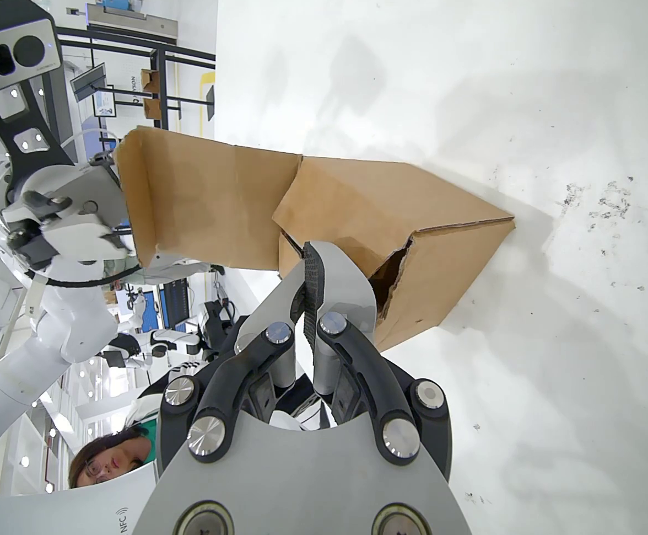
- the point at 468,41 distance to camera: 13.3 cm
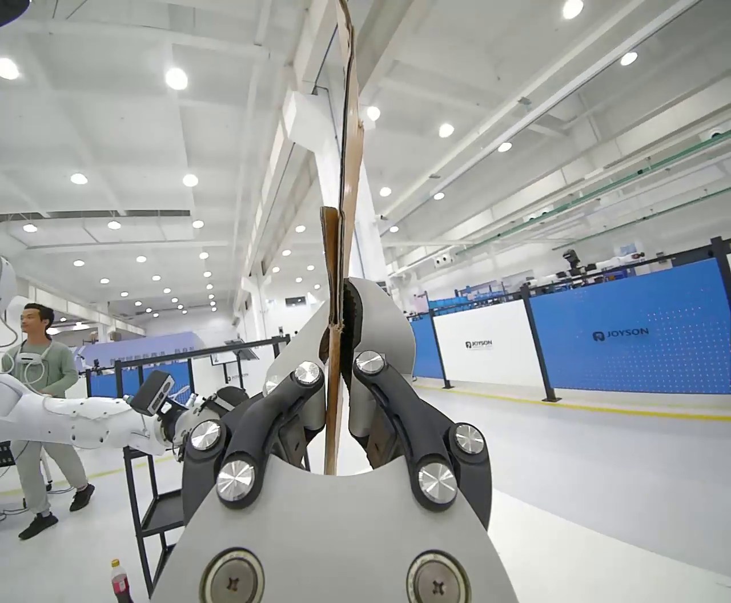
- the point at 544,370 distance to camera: 270.2 cm
